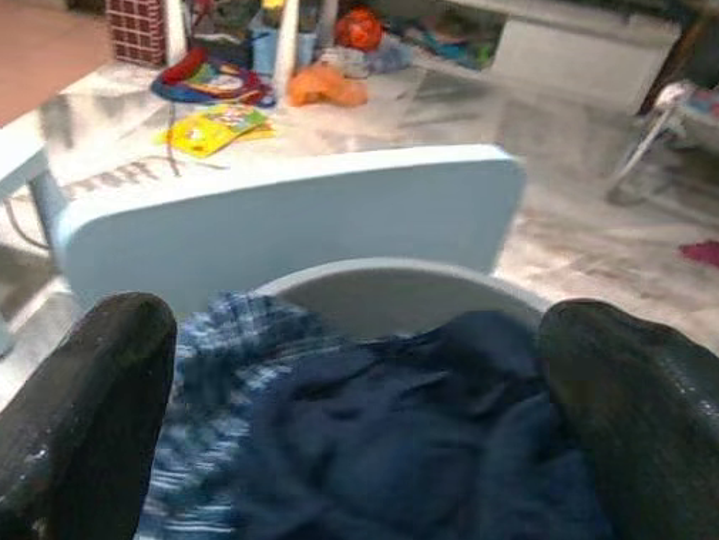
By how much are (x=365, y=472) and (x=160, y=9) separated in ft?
6.289

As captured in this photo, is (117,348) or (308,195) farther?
(308,195)

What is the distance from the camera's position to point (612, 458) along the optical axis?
8.3cm

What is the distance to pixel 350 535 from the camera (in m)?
0.249

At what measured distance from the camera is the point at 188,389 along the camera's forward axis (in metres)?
0.333

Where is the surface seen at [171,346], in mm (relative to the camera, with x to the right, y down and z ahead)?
(-31, 13, 93)

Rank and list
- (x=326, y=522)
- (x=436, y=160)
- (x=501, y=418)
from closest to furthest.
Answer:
(x=326, y=522)
(x=501, y=418)
(x=436, y=160)

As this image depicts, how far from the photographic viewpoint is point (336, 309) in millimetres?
458

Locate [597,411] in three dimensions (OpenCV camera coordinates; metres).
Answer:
(0.036, 0.021, 0.088)

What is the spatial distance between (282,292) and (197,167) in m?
1.200

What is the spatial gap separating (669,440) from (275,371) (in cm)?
33.1

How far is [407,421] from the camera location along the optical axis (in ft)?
1.132

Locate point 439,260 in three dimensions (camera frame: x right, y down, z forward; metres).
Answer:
(0.073, -0.009, 0.540)

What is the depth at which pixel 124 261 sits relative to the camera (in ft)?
1.281

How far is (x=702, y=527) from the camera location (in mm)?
67

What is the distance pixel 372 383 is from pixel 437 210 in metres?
0.184

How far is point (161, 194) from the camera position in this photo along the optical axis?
388 mm

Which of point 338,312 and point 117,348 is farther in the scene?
point 338,312

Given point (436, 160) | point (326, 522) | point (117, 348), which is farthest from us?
point (436, 160)

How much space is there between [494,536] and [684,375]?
0.242 metres

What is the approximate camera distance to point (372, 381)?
39.4 centimetres

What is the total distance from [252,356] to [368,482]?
0.126 meters

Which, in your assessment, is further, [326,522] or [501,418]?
[501,418]
